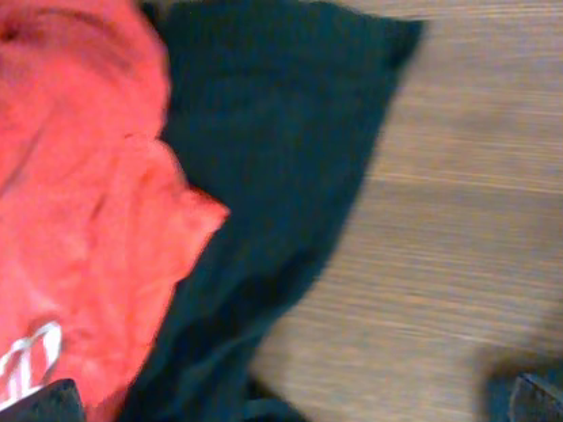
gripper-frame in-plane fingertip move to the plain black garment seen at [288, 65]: left by 1 centimeter and up by 5 centimeters
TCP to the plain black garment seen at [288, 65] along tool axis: 26 centimeters
